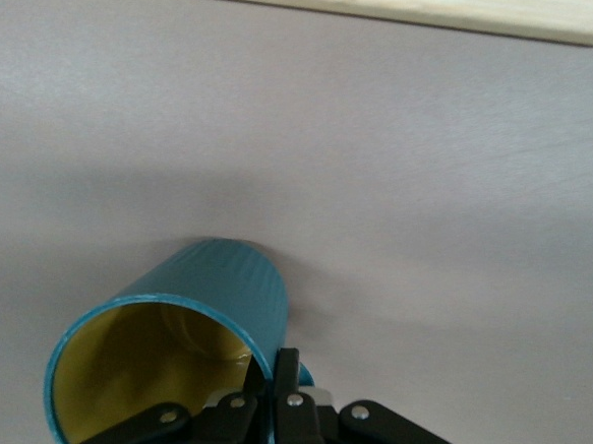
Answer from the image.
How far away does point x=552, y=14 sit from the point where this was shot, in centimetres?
About 19.3 cm.
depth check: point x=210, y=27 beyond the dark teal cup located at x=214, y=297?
Yes.
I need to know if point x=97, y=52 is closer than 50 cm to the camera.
Yes.
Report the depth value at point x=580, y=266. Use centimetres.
About 21.9 cm.
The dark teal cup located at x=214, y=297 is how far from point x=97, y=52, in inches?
About 6.2 in.
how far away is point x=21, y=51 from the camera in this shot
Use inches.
About 8.4 in.
